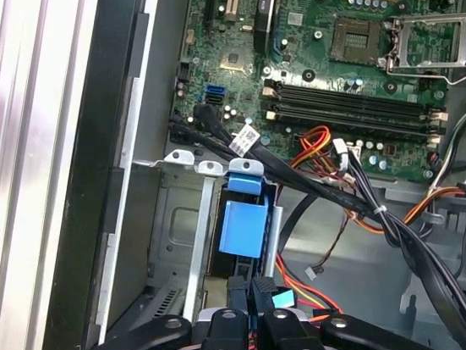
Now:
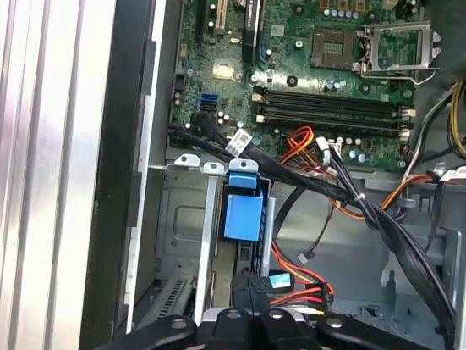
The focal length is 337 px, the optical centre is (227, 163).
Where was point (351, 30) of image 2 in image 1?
[378, 21]
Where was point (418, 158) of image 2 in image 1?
[447, 168]
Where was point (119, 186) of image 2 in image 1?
[96, 183]
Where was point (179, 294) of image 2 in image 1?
[172, 304]
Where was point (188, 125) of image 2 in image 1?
[190, 119]
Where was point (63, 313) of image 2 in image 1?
hidden
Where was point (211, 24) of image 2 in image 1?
[221, 8]
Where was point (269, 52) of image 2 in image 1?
[284, 41]
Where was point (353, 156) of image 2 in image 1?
[373, 162]
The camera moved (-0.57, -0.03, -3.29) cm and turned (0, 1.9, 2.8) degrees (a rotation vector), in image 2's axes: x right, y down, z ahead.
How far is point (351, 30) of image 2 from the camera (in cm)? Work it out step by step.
Same point in image 1: (378, 21)
Lens distortion: small
With the camera's turn undone = (378, 21) rotated by (0, -1.9, -2.8) degrees = (358, 16)
Shift in y = 16 - 30 = -14 px
Pixels from centre = 16 - 163 = -147 px
Depth = (focal length · move down - pixels from centre · move ahead) / shift = (337 · (-0.03) - (-147) · (-3.29)) / (-14) = (-10.11 - 483.63) / (-14) = -493.74 / (-14) = 35.3 cm
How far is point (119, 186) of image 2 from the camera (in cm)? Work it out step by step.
Same point in image 1: (96, 183)
Lens distortion: small
With the camera's turn undone = (96, 183) rotated by (0, -1.9, -2.8) degrees = (84, 190)
Shift in x = 84 - 119 = -35 px
Pixels from centre = 84 - 227 = -143 px
Depth = (focal length · move right - pixels from centre · move ahead) / shift = (337 · (-0.57) - (-143) · (-3.29)) / (-35) = (-192.09 - 470.47) / (-35) = -662.56 / (-35) = 18.9 cm
